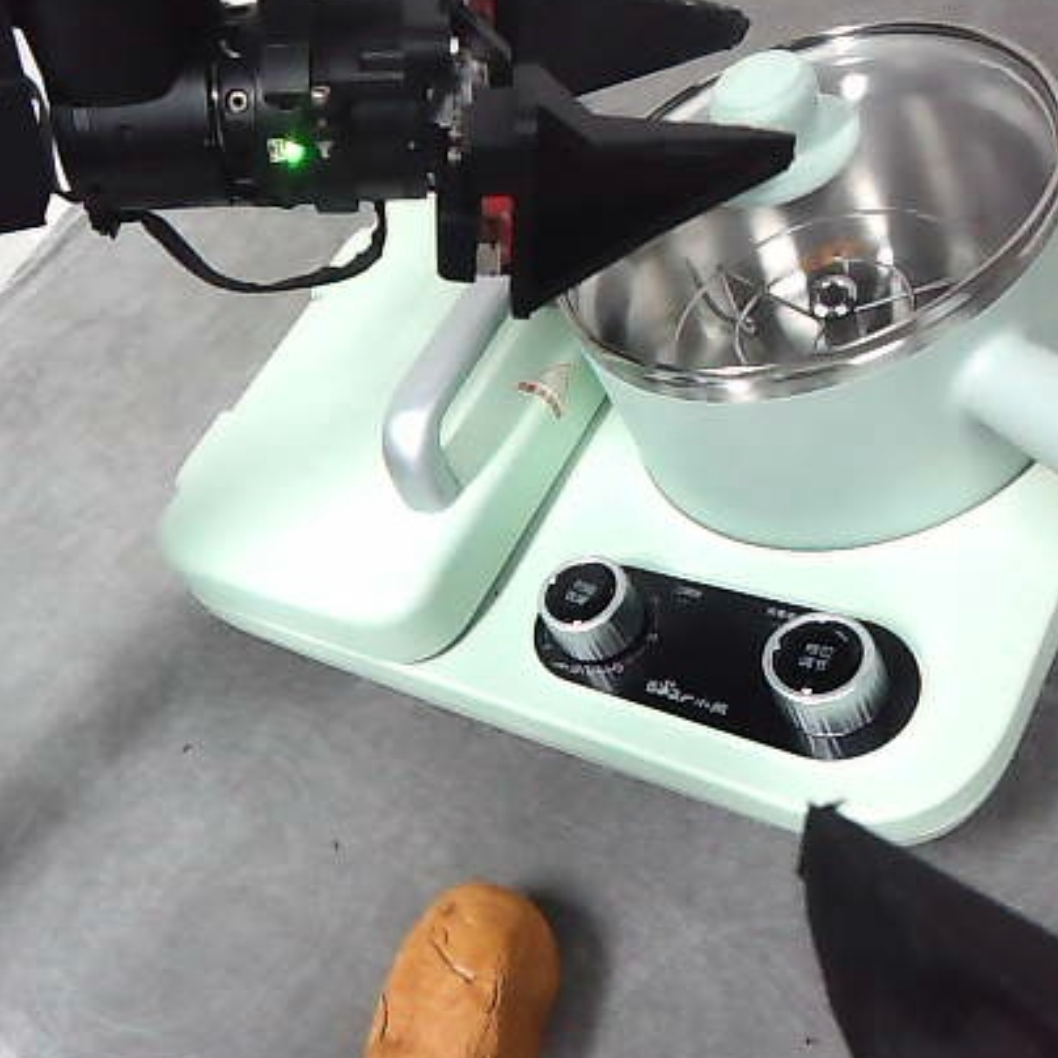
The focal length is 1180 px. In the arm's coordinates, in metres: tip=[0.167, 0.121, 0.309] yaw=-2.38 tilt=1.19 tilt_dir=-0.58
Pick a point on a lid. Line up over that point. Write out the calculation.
Lid: at (818, 179)
Where the gripper would land: below the picture
Offset right in the picture ≈ 0.076 m
Offset up in the picture ≈ 0.258 m
Picture right, in the arm's axes = (cos(yaw), sin(yaw)) = (cos(-2.38), sin(-2.38)) = (-0.724, -0.690)
Picture up, in the arm's axes = (-sin(yaw), cos(yaw)) = (0.690, -0.724)
Move = offset right × picture right + offset up × picture up = 0.076 × (-0.724, -0.690) + 0.258 × (0.690, -0.724) = (0.123, -0.239) m
Goal = tip + move = (0.167, 0.121) + (0.123, -0.239) = (0.290, -0.118) m
Length of the move = √(0.123² + (-0.239)²) = 0.269 m
Lined up to begin with (within 0.02 m)? 0.269 ≥ 0.02, so no
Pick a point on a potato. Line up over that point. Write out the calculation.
Potato: at (454, 1025)
Where the gripper would land: below the picture
Offset right in the picture ≈ -0.110 m
Offset up in the picture ≈ 0.089 m
Picture right, in the arm's axes = (cos(yaw), sin(yaw)) = (cos(-2.38), sin(-2.38)) = (-0.724, -0.690)
Picture up, in the arm's axes = (-sin(yaw), cos(yaw)) = (0.690, -0.724)
Move = offset right × picture right + offset up × picture up = -0.110 × (-0.724, -0.690) + 0.089 × (0.690, -0.724) = (0.141, 0.011) m
Goal = tip + move = (0.167, 0.121) + (0.141, 0.011) = (0.308, 0.132) m
Length of the move = √(0.141² + 0.011²) = 0.141 m
Lined up to begin with (within 0.02 m)? 0.141 ≥ 0.02, so no
